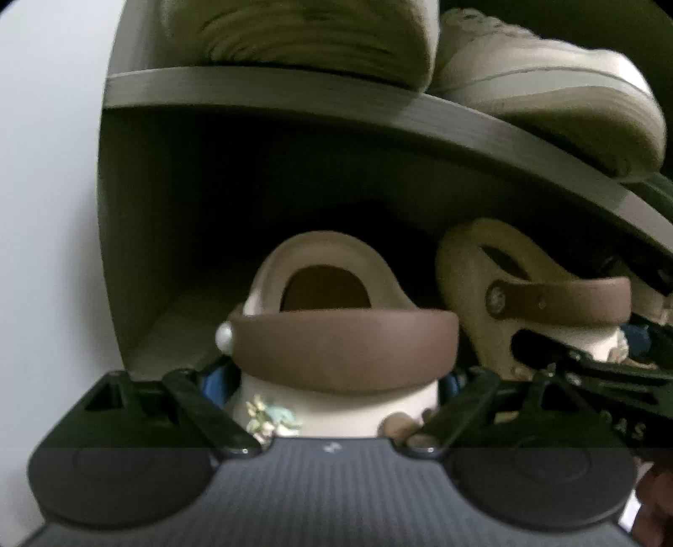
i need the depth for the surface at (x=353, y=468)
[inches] 2.0 inches, roughly.
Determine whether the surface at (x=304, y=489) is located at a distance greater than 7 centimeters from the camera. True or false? false
